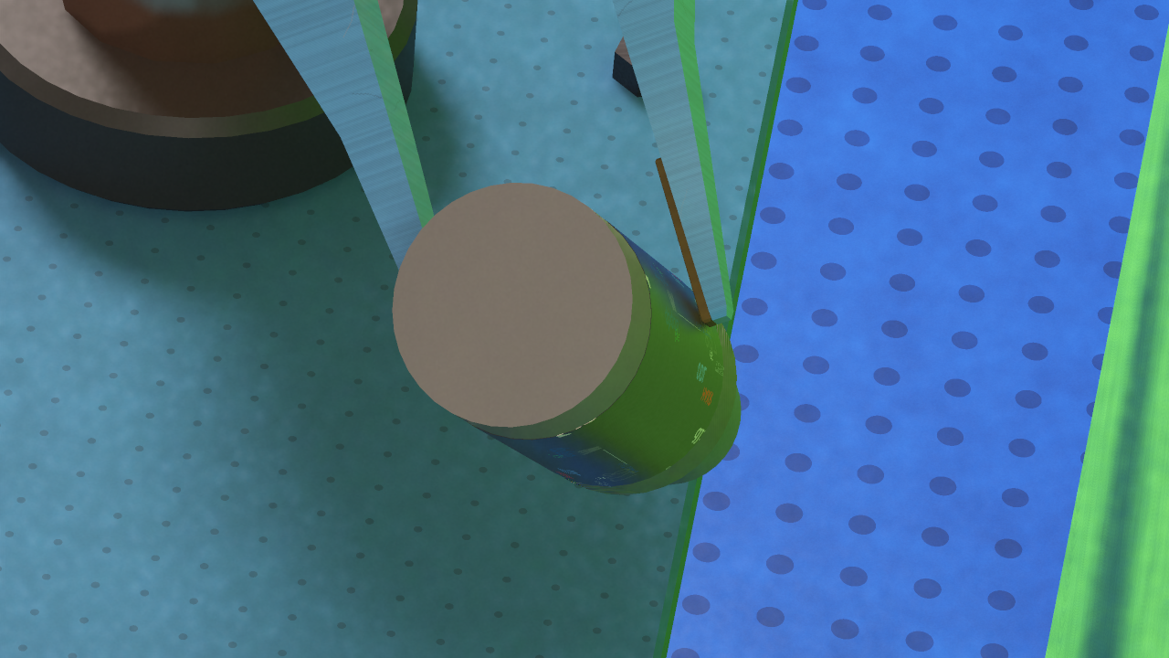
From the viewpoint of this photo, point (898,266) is 2.43 m away.
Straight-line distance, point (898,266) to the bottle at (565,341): 1.53 m.
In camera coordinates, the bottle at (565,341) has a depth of 0.92 m.
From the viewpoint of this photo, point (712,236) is 0.97 m away.
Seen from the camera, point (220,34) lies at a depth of 1.43 m.
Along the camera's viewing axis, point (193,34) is 1.43 m out.
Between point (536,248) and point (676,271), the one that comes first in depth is point (536,248).
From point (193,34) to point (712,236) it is 0.48 m.
